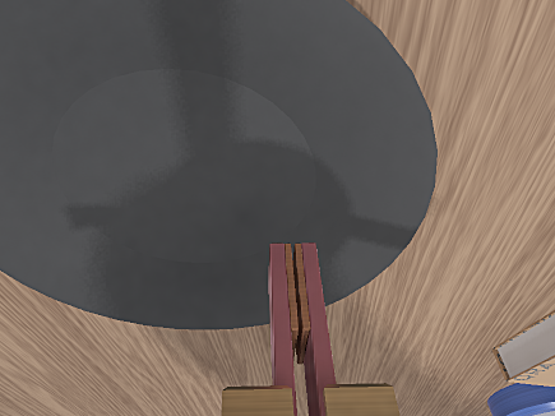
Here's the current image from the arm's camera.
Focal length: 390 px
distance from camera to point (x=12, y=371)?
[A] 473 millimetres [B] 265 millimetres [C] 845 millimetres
B

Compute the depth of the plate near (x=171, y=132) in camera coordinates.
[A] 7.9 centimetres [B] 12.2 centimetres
B

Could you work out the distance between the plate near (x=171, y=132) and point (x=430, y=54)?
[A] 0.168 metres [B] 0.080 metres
B

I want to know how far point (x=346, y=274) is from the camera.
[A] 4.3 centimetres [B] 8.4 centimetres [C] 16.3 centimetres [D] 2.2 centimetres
C

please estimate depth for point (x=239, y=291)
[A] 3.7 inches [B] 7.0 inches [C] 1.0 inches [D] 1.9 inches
B

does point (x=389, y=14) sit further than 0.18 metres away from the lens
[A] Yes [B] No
B

